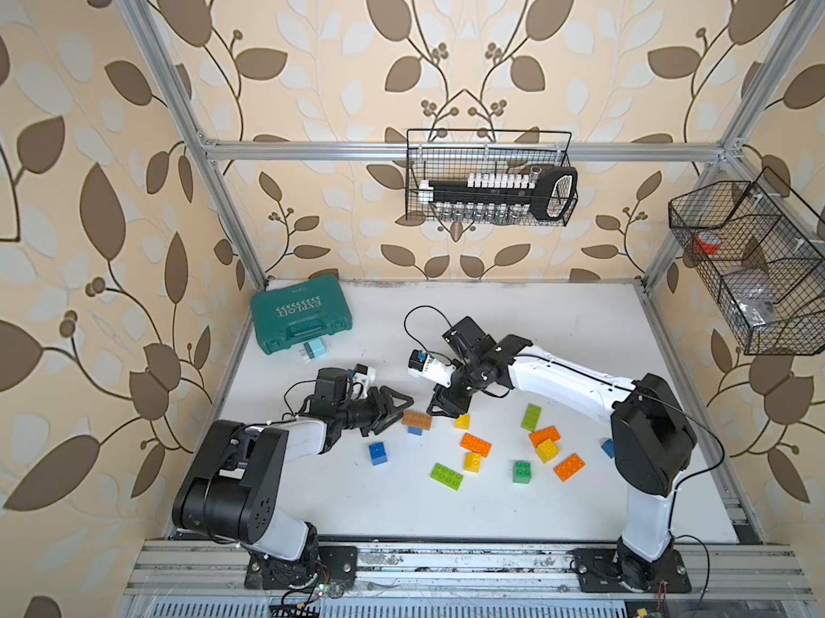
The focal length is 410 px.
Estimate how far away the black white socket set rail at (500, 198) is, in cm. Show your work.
Real span: about 11.0 cm
Endpoints: (498, 173), (501, 223)
Span in pixels = sqrt((501 - 498)^2 + (223 - 173)^2) = 50 px
Depth = focal length * real span / span in pixels = 410 * 11.0 / 50 = 90.2 cm
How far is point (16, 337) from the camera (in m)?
0.55
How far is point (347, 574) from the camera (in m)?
0.74
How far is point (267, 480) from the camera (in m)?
0.47
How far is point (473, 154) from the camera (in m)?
0.93
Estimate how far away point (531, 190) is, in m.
0.84
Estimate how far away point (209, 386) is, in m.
1.00
